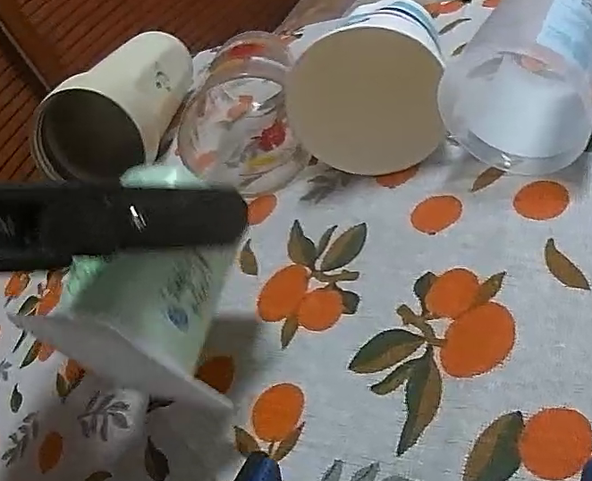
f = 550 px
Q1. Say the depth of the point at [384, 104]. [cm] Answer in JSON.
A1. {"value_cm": 22.3}

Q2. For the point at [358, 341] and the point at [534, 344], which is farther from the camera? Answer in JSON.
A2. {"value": "point at [358, 341]"}

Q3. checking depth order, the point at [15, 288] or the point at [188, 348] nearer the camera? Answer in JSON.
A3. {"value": "point at [188, 348]"}

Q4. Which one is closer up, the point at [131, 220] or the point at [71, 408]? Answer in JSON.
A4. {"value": "point at [131, 220]"}

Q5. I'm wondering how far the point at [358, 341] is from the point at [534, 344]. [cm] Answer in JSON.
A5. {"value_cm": 6.1}

